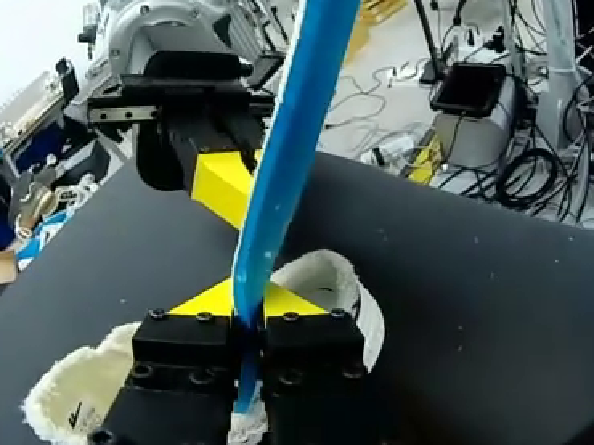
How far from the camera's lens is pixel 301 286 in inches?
7.99

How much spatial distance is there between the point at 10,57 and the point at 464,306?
4874 millimetres

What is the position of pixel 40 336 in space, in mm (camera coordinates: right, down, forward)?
(-317, 168, 331)

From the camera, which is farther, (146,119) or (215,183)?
(146,119)

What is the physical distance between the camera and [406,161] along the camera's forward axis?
1289 mm

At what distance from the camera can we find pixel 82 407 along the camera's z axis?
0.11 meters

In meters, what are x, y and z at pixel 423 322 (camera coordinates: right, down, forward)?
(0.077, 0.063, 0.191)

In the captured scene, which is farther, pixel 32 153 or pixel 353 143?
pixel 32 153

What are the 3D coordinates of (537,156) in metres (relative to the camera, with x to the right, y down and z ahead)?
(0.763, -0.159, 0.860)

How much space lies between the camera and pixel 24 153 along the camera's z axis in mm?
2988

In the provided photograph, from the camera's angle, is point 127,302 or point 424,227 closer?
point 424,227

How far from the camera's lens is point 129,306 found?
1.006ft

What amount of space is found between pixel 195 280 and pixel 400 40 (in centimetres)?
219.3

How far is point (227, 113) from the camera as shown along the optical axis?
0.599 feet

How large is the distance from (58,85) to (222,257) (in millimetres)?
4232

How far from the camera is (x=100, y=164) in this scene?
4.021 feet

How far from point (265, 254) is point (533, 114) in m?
1.18

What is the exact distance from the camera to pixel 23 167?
9.941 feet

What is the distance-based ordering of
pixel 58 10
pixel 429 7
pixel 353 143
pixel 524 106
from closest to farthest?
pixel 524 106 → pixel 353 143 → pixel 429 7 → pixel 58 10

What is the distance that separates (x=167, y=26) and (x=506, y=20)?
3.193 ft

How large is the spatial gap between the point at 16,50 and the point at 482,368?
4.89m

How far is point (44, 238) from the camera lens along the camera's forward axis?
87.9cm

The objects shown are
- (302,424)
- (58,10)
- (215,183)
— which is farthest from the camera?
(58,10)
